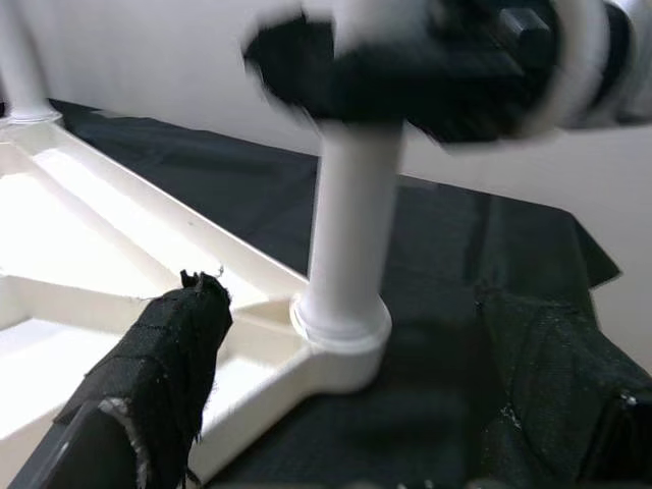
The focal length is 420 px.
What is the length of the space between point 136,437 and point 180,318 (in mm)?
22

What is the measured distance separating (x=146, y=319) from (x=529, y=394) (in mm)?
74

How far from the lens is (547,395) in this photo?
0.07 metres

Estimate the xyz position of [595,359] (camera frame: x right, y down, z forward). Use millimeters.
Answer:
(43, 19, 66)

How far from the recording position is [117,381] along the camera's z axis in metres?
0.06

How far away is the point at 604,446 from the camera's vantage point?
0.201 feet

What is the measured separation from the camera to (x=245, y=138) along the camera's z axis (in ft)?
2.06

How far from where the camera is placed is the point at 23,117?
1.848 ft

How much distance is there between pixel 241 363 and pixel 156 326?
0.621 ft

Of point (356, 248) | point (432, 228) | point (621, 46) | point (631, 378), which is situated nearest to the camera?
point (631, 378)

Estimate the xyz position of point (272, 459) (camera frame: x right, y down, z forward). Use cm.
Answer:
(-2.7, 10.9, 20.7)

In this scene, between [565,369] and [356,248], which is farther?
[356,248]

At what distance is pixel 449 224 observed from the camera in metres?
0.45

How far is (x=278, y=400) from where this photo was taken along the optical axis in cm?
22.2

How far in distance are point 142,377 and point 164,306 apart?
2.2 cm

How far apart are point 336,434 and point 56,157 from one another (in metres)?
0.51

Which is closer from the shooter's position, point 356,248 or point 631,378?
point 631,378

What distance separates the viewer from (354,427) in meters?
0.23

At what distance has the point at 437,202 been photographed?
0.49 metres

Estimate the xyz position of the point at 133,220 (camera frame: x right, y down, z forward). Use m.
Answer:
(-0.187, -0.021, 0.401)

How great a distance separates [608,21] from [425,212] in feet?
1.07

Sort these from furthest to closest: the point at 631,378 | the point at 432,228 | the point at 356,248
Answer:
the point at 432,228 → the point at 356,248 → the point at 631,378

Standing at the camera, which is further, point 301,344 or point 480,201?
point 480,201
